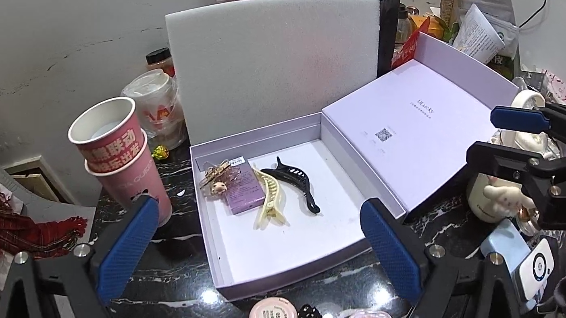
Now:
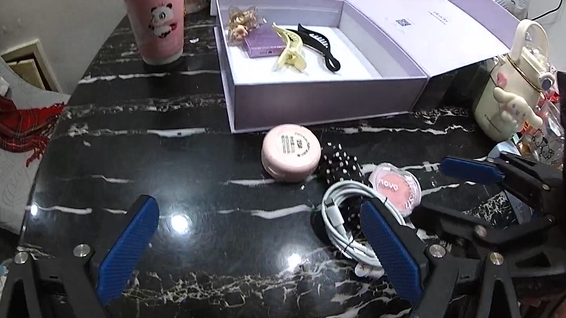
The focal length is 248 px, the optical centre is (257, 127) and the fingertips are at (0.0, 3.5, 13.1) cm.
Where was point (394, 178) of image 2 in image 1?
out of view
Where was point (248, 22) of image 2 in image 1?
[225, 175]
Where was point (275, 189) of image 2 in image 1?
out of view
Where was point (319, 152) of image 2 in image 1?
out of view
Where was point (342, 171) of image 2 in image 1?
out of view
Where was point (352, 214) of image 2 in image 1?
out of view
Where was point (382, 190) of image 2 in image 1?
out of view
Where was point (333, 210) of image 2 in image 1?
out of view
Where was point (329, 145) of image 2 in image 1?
[305, 311]
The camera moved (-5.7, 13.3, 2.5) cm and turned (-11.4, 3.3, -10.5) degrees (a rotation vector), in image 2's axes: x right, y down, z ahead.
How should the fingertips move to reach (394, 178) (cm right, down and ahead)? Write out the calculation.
In image 1: out of view, so can't triangulate
Depth ≈ 19.8 cm
Right of the camera ≈ 12.6 cm
Down from the camera ≈ 4.7 cm
From the fingertips = (right, down, depth) - fingertips = (12.6, 4.7, 19.8) - (0.0, 3.5, 13.1) = (12.6, 1.2, 6.7) cm
Between the fingers? no
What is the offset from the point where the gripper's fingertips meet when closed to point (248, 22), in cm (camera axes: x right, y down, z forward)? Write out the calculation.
In image 1: (225, 175)
Lens distortion: too large to triangulate
Depth ≈ 31.6 cm
Right of the camera ≈ -1.3 cm
Down from the camera ≈ -14.3 cm
From the fingertips = (right, down, depth) - fingertips = (-1.3, -14.3, 31.6) - (0.0, 3.5, 13.1) = (-1.3, -17.8, 18.5) cm
Between the fingers? no
